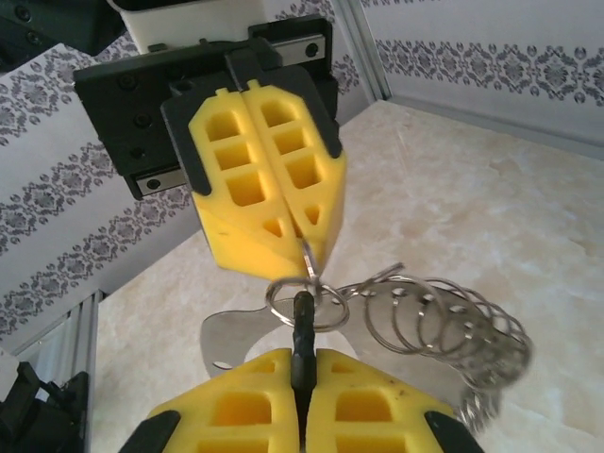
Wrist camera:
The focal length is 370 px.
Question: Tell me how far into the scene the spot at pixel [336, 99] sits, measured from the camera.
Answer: Estimated at 17.4 centimeters.

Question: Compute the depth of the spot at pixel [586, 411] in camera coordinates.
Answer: The depth is 27.4 centimeters.

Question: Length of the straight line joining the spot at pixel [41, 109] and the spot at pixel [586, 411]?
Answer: 78.2 centimeters or so.

